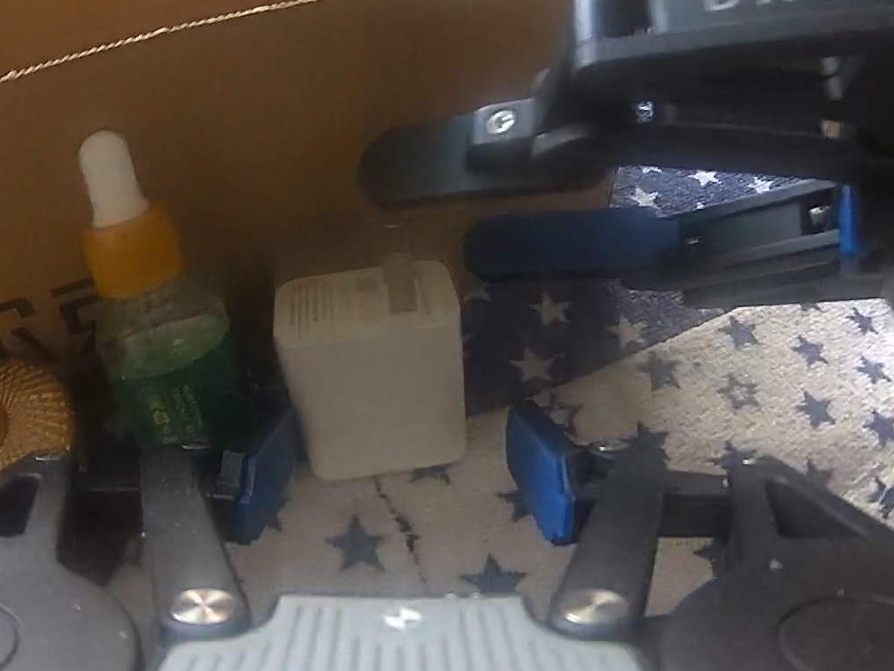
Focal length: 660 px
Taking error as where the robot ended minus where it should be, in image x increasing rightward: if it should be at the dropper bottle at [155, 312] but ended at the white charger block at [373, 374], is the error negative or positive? positive
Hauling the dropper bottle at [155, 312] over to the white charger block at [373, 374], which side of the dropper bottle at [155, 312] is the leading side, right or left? right
